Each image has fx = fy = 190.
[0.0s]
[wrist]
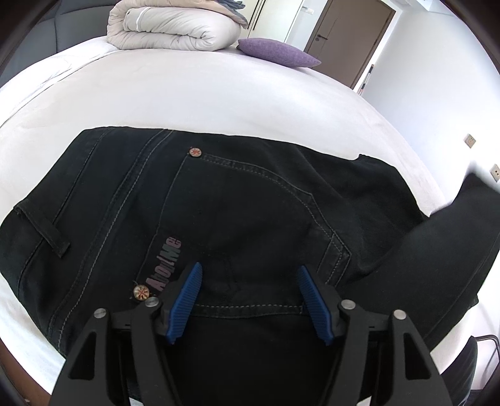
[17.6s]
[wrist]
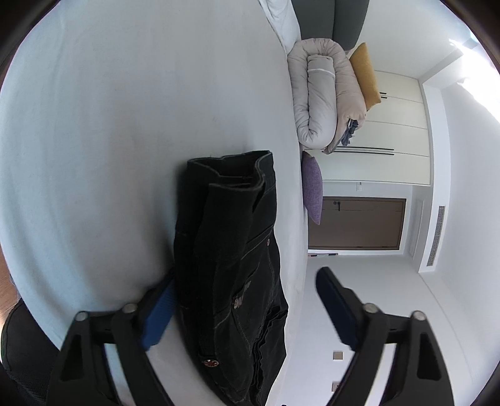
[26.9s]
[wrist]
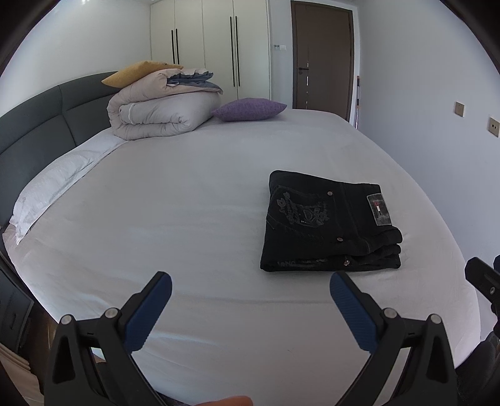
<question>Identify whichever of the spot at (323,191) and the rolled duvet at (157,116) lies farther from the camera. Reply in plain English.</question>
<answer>Seen from the camera, of the spot at (323,191) and the rolled duvet at (157,116) the further one is the rolled duvet at (157,116).</answer>
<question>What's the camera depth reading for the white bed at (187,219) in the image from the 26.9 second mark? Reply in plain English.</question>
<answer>The depth of the white bed at (187,219) in the image from the 26.9 second mark is 37.2 centimetres.</answer>
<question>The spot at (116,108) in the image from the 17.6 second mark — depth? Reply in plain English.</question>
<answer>Measured from the camera, the spot at (116,108) in the image from the 17.6 second mark is 7.0 centimetres away.</answer>
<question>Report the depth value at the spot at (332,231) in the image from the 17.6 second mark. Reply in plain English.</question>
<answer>The depth of the spot at (332,231) in the image from the 17.6 second mark is 287.9 centimetres.</answer>
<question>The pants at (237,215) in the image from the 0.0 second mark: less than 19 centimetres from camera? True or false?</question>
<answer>true</answer>
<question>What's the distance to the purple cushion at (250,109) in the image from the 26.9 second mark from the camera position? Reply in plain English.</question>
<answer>The z-distance from the camera to the purple cushion at (250,109) in the image from the 26.9 second mark is 97.2 centimetres.</answer>
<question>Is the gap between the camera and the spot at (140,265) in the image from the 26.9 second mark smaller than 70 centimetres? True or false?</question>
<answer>true</answer>
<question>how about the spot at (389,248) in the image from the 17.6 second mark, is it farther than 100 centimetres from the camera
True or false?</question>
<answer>true</answer>
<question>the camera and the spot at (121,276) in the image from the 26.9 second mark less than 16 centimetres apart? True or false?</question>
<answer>false</answer>
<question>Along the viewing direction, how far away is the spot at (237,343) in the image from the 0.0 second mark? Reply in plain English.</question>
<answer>In camera coordinates, the spot at (237,343) in the image from the 0.0 second mark has a depth of 9.7 centimetres.</answer>
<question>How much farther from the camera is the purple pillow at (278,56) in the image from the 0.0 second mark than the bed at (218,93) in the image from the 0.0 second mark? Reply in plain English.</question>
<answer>With the bed at (218,93) in the image from the 0.0 second mark set to zero depth, the purple pillow at (278,56) in the image from the 0.0 second mark sits at 36.6 centimetres.</answer>
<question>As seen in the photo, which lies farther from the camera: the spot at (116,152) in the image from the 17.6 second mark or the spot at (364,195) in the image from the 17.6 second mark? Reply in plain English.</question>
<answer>Between the spot at (116,152) in the image from the 17.6 second mark and the spot at (364,195) in the image from the 17.6 second mark, the one lying at greater depth is the spot at (364,195) in the image from the 17.6 second mark.</answer>
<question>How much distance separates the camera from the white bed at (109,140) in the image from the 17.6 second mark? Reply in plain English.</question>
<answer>From where the picture was taken, the white bed at (109,140) in the image from the 17.6 second mark is about 7.0 centimetres away.</answer>
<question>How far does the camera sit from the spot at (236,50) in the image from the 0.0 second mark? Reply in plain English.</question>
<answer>From the lens, the spot at (236,50) in the image from the 0.0 second mark is about 69.6 centimetres away.</answer>
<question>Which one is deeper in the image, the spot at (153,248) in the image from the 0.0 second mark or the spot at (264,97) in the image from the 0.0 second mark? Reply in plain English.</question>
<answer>As for the spot at (264,97) in the image from the 0.0 second mark and the spot at (153,248) in the image from the 0.0 second mark, the farther away is the spot at (264,97) in the image from the 0.0 second mark.</answer>
